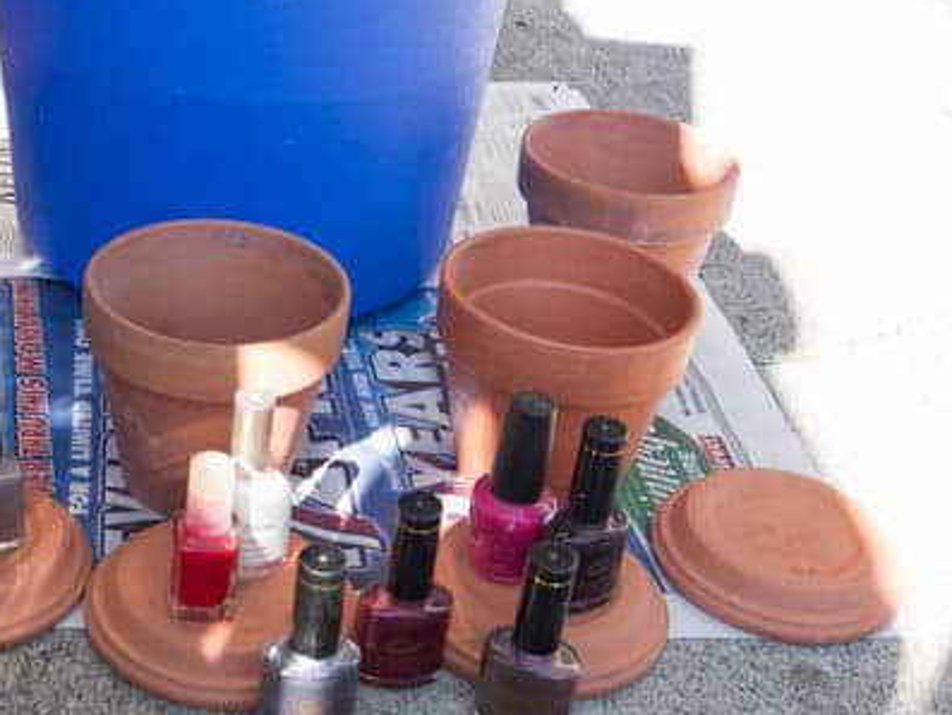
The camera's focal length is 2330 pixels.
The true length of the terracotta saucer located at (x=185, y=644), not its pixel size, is four inches.
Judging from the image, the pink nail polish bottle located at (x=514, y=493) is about three inches long.
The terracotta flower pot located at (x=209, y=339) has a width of four inches.
